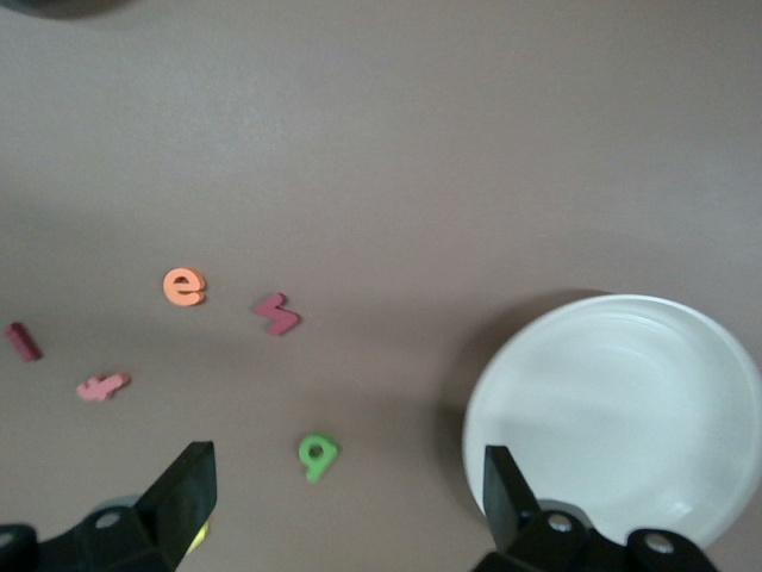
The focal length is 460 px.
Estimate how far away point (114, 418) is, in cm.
33.3
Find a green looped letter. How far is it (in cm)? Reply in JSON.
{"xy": [316, 454], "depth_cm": 33.4}
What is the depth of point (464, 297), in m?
0.316
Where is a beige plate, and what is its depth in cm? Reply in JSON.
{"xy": [619, 404], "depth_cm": 32.1}
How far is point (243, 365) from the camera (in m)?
0.326
